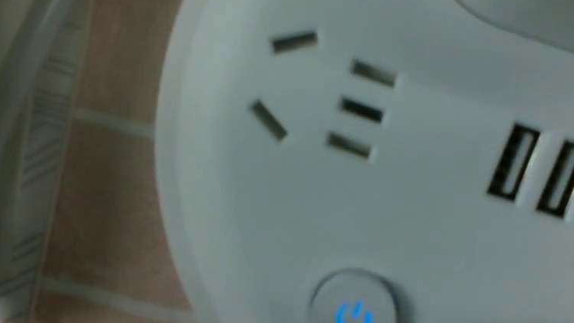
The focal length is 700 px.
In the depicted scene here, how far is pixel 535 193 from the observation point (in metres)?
0.120

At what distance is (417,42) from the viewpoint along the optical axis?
0.392 ft

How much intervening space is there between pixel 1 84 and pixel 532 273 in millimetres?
107

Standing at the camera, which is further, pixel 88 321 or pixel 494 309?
pixel 88 321

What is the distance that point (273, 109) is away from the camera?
0.408 ft

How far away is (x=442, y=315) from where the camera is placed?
125 millimetres

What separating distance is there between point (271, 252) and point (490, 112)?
1.82 inches

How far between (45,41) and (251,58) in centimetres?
4.5

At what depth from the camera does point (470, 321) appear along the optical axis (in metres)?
0.125

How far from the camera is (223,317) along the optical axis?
132mm

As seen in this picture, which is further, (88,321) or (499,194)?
(88,321)

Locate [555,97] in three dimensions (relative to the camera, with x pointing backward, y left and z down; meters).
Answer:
(-0.118, -0.046, -0.011)

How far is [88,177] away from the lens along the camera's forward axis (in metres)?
0.155

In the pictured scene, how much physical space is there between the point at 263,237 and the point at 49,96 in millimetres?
58

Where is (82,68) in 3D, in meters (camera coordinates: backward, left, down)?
(-0.151, 0.043, -0.019)

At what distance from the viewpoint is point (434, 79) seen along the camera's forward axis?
120 millimetres

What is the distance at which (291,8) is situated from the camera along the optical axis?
0.122m

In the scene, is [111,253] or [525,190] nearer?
[525,190]

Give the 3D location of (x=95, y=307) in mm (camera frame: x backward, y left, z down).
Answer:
(-160, 43, 33)

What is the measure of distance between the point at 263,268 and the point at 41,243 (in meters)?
0.058
